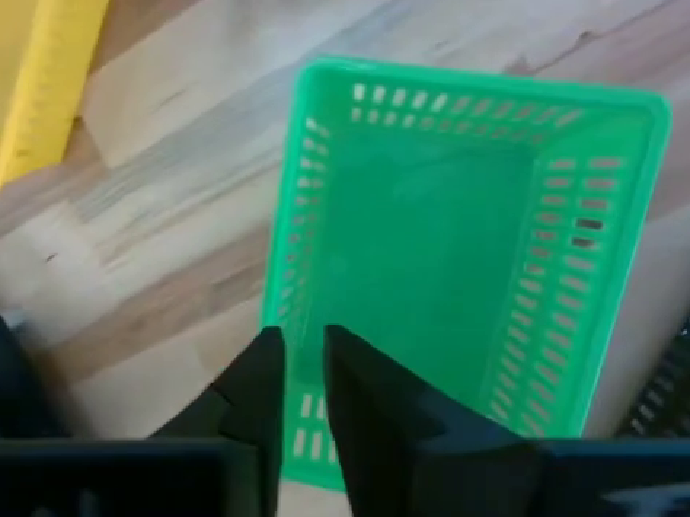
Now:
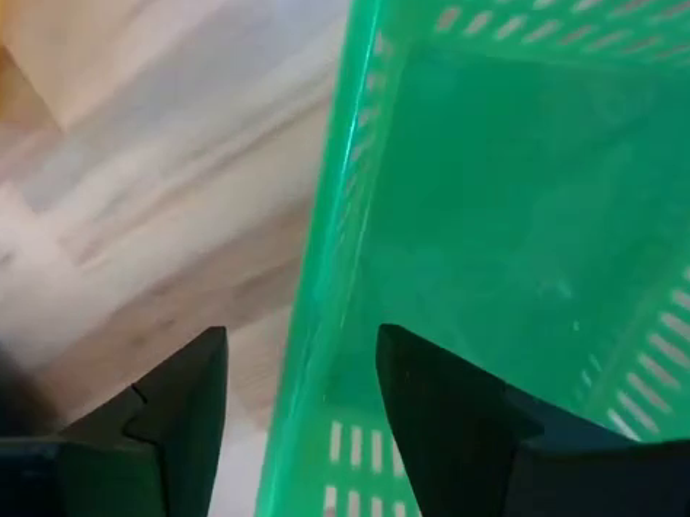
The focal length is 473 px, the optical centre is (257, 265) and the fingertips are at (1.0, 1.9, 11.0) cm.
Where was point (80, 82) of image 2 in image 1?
[125, 140]
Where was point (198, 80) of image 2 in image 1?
[203, 143]
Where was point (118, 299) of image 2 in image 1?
[129, 290]
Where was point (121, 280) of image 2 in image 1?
[134, 276]
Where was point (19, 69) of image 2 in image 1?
[87, 129]
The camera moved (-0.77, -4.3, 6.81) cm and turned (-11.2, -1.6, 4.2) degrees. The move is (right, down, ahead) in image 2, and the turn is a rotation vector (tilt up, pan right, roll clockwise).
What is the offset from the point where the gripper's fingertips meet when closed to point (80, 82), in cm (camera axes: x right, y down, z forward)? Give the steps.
Match in image 1: (125, 140)
Lens distortion: small
Corrected for the turn = (125, 140) rotated by (11.2, 1.6, -4.2) degrees = (117, 46)
Parallax in x = 117 - 80 = 37 px
Pixels from centre = 117 - 257 = -140 px
Depth = (focal length * move right - pixels from centre * move ahead) / parallax = (473 * (-0.77) - (-140) * 6.81) / 37 = (-364.21 - (-953.4)) / 37 = 589.19 / 37 = 15.9 cm
Right of the camera = (x - centre x) * depth / focal length = (80 - 257) * 15.9 / 473 = -5.9 cm
Down from the camera = (y - centre y) * depth / focal length = (82 - 265) * 15.9 / 473 = -6.2 cm
Offset = (right, down, depth) - fingertips = (-5.9, -6.2, 15.9) - (1.0, 1.9, 11.0) = (-6.9, -8.1, 4.9) cm
Between the fingers? no
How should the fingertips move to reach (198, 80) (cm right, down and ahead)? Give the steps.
Match in image 1: (203, 143)
Lens distortion: small
Corrected for the turn = (203, 143) rotated by (11.2, 1.6, -4.2) degrees = (200, 43)
Parallax in y = 43 - 80 = -37 px
Pixels from centre = 43 - 265 = -222 px
Depth = (focal length * move down - pixels from centre * move ahead) / parallax = (473 * (-4.3) - (-222) * 6.81) / (-37) = (-2033.9 - (-1511.82)) / (-37) = -522.08 / (-37) = 14.1 cm
Right of the camera = (x - centre x) * depth / focal length = (198 - 257) * 14.1 / 473 = -1.8 cm
Down from the camera = (y - centre y) * depth / focal length = (80 - 265) * 14.1 / 473 = -5.5 cm
Offset = (right, down, depth) - fingertips = (-1.8, -5.5, 14.1) - (1.0, 1.9, 11.0) = (-2.8, -7.4, 3.1) cm
Between the fingers? no
